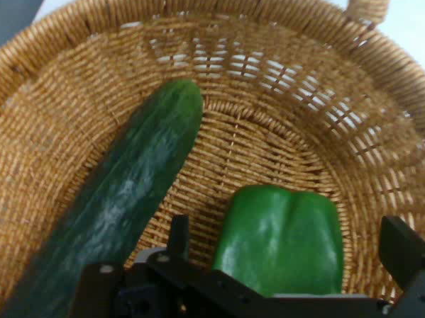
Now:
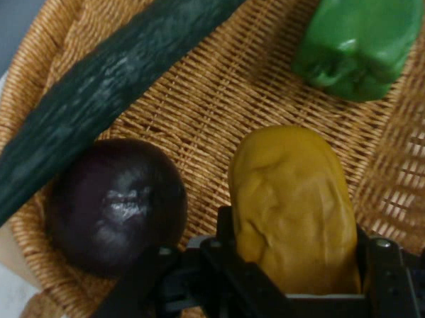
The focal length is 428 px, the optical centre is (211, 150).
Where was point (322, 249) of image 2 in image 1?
out of view
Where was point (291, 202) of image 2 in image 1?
out of view
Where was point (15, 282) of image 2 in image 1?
out of view
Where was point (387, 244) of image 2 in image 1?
on the gripper
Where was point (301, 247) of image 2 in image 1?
out of view
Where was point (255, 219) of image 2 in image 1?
out of view
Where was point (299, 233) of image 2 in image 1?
out of view
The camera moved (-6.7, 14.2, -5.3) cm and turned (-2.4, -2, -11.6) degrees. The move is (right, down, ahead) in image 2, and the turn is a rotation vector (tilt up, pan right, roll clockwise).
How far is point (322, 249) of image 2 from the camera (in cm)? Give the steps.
Same point in image 1: out of view, so can't triangulate
Depth ≈ 14.0 cm
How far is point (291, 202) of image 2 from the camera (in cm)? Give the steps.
Same point in image 1: out of view, so can't triangulate
Depth ≈ 14.6 cm
